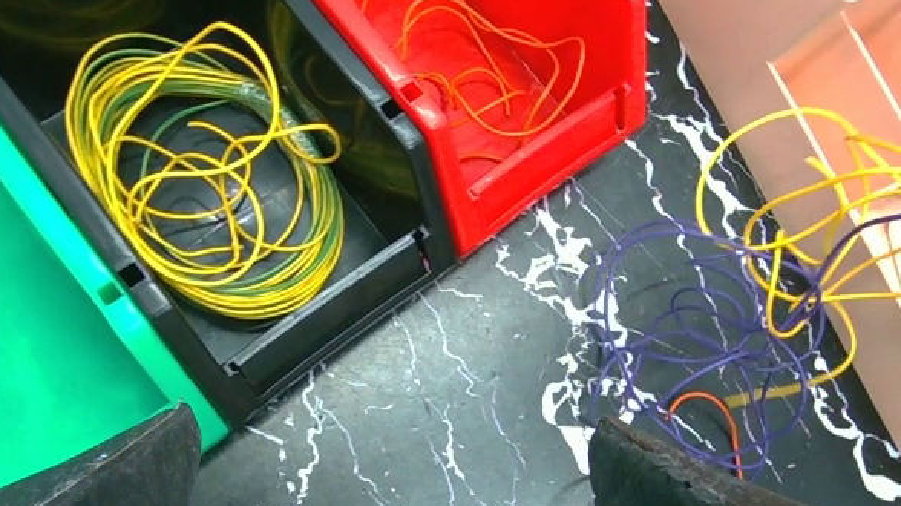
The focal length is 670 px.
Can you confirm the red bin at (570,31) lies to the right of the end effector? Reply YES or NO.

YES

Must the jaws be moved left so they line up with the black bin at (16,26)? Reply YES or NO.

YES

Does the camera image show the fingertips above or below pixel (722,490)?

above

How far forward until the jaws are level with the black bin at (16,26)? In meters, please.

about 0.17 meters

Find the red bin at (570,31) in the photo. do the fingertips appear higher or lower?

lower

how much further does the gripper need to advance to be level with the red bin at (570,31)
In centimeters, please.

about 23 centimeters

